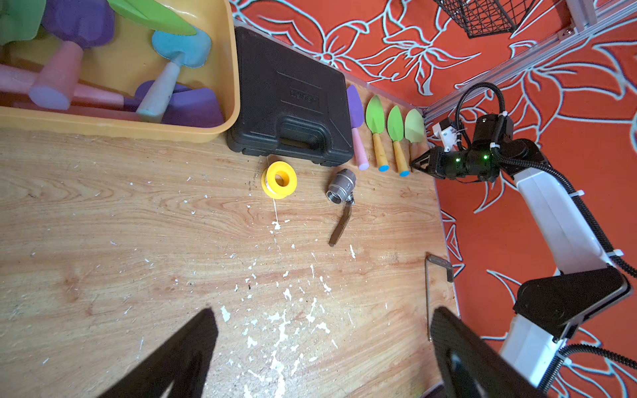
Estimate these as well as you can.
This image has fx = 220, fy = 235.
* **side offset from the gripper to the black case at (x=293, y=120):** 4.9 cm left.
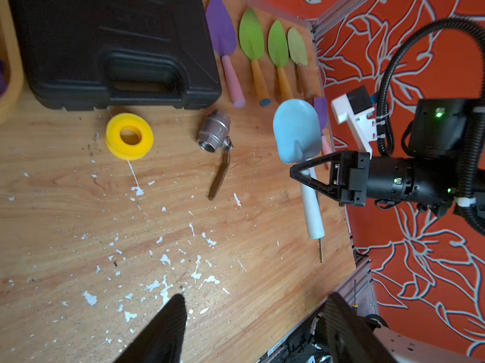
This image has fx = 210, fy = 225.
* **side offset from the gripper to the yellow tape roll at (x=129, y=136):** 18.4 cm left.
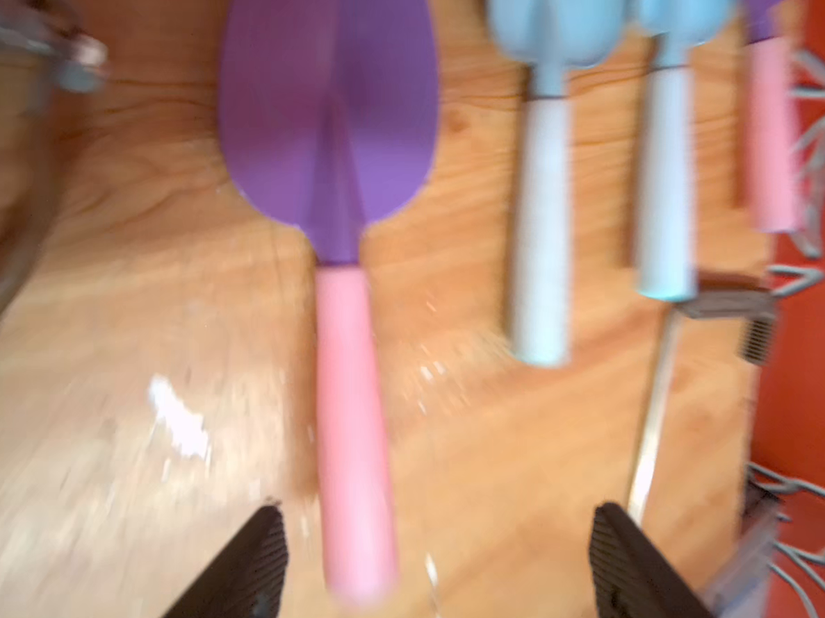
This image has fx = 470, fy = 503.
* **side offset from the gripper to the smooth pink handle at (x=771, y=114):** 19.5 cm right.
